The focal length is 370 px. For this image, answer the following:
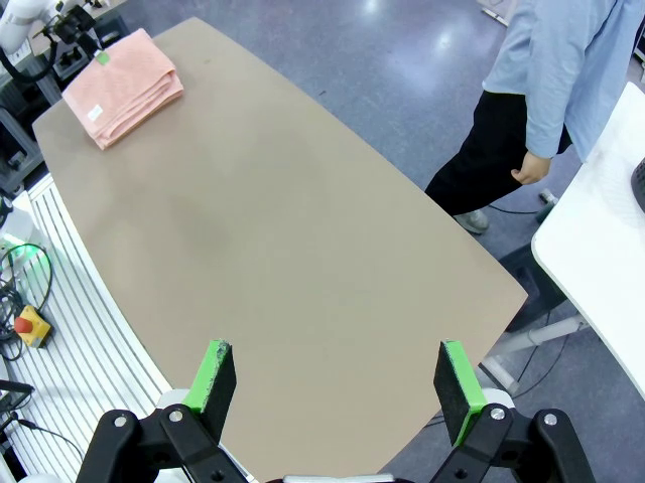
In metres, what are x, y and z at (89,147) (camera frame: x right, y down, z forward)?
(-0.570, -0.243, 0.734)

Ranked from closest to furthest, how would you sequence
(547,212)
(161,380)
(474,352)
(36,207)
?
1. (474,352)
2. (161,380)
3. (36,207)
4. (547,212)

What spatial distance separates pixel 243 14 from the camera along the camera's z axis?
2.270 m

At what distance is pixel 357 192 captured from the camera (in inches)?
27.95

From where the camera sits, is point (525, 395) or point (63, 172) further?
point (525, 395)

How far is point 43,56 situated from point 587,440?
10.923ft

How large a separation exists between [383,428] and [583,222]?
67.0 centimetres

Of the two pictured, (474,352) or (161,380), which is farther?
(161,380)

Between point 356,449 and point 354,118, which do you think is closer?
point 356,449

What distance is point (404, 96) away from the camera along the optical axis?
1999 mm

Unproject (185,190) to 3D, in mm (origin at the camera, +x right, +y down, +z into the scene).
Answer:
(-280, -115, 696)

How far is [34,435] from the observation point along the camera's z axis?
60.5 cm

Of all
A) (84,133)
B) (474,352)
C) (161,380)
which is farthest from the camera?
(84,133)

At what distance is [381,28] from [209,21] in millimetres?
1258

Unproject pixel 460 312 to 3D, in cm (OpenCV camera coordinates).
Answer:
(24.8, 11.9, 62.9)

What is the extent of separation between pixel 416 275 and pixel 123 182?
0.635m

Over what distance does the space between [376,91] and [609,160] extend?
145.5cm

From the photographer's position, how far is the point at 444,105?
6.549ft

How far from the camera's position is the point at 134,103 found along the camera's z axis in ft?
2.370

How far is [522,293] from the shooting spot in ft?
2.137

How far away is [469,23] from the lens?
241.3 cm

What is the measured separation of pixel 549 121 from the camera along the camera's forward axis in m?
0.633

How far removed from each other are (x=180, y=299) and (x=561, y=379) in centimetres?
172.4
